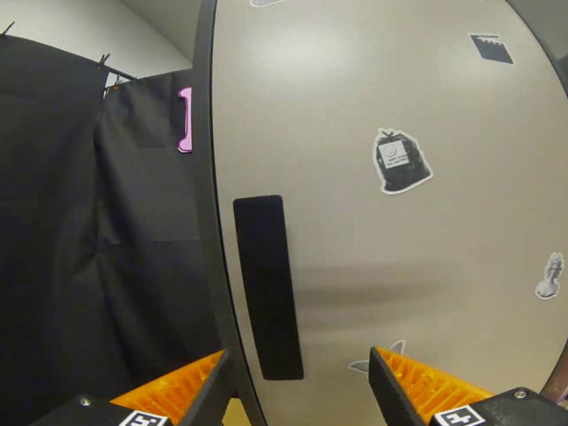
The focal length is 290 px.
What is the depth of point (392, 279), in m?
0.20
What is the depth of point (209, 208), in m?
0.20
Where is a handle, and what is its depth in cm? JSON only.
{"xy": [260, 221], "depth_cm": 18.4}
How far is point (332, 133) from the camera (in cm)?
18.9
